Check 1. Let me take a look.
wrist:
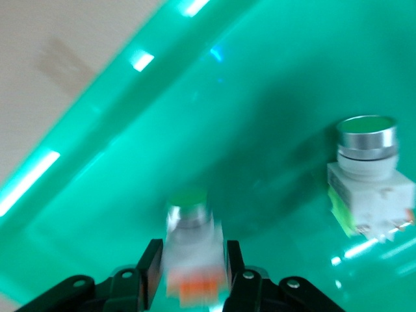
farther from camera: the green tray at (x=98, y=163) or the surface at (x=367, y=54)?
I think the green tray at (x=98, y=163).

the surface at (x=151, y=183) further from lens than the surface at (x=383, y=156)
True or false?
true

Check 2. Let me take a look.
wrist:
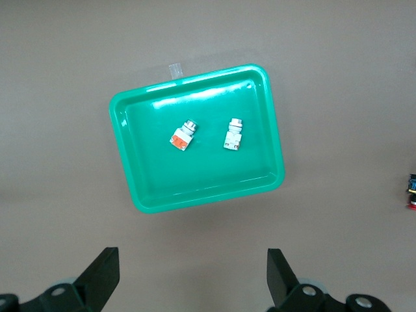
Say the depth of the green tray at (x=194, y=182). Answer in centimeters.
Close to 56.9 cm.

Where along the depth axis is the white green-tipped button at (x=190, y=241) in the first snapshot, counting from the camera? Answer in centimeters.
Estimated at 15.4 cm.

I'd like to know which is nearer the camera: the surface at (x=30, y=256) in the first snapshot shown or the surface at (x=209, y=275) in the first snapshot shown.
The surface at (x=209, y=275) in the first snapshot shown.

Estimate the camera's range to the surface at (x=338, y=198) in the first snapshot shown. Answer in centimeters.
15.5 cm.

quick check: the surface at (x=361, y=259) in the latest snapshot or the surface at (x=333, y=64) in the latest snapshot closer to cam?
Going with the surface at (x=333, y=64) in the latest snapshot.

